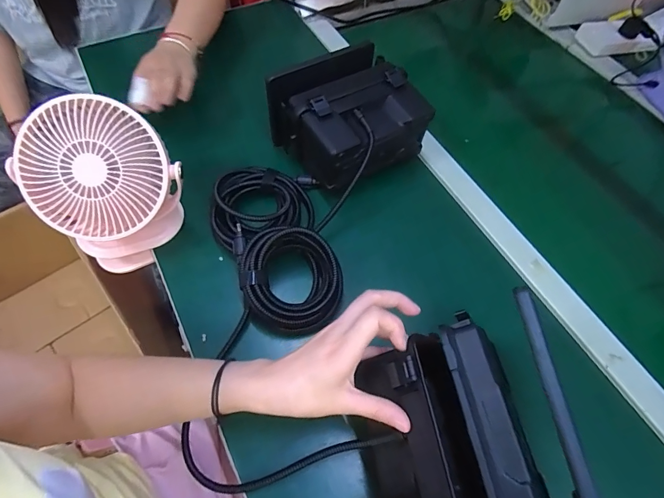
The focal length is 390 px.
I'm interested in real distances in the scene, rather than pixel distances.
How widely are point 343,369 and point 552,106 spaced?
0.83 m

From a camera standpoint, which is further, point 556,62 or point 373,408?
point 556,62

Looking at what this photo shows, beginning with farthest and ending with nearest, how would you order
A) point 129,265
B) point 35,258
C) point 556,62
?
point 35,258
point 556,62
point 129,265

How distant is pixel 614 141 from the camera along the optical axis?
75.1cm

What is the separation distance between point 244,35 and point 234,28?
20 mm

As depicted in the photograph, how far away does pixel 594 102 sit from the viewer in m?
0.82

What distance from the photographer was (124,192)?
419 mm

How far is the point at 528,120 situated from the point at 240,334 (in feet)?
2.66

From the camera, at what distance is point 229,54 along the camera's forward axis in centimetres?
66.0

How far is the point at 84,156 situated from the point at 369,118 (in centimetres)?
32.8

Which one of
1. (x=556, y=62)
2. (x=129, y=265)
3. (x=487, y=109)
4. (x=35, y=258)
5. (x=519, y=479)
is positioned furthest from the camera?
(x=35, y=258)

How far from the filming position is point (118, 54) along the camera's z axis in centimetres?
73.9

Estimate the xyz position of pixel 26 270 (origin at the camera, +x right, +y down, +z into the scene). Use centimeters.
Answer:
(-85.5, 6.0, 109.7)

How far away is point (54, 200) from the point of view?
0.42 metres

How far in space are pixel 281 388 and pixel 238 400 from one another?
41mm

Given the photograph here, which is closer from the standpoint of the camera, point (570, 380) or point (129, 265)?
point (570, 380)

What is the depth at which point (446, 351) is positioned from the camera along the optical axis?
12.43 inches

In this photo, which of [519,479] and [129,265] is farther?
[129,265]

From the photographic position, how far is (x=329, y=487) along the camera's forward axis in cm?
38.5

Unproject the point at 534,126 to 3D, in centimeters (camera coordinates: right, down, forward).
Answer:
(46.1, -27.9, 89.3)

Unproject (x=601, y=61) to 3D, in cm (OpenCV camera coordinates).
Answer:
(50.9, -35.4, 74.1)

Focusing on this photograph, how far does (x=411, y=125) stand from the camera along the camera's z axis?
50.8 cm

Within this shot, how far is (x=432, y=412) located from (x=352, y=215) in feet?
0.94
